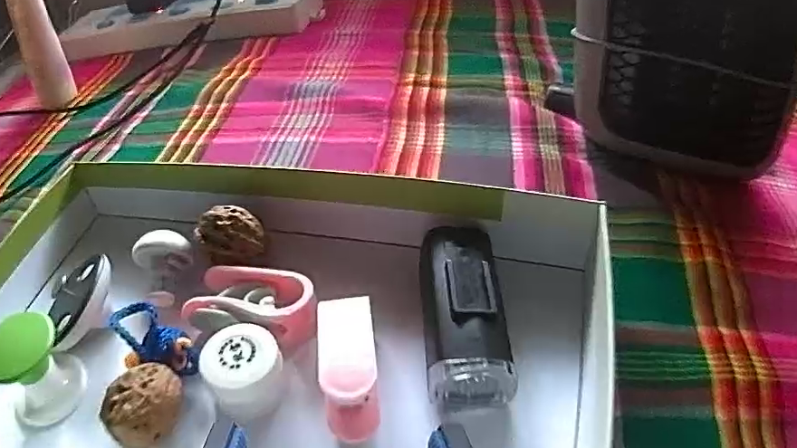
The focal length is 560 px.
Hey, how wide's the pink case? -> roughly 1.7 centimetres
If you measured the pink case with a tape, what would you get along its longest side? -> Roughly 4.8 centimetres at its longest.
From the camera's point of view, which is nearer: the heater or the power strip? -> The heater is closer.
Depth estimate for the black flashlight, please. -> About 17.2 centimetres.
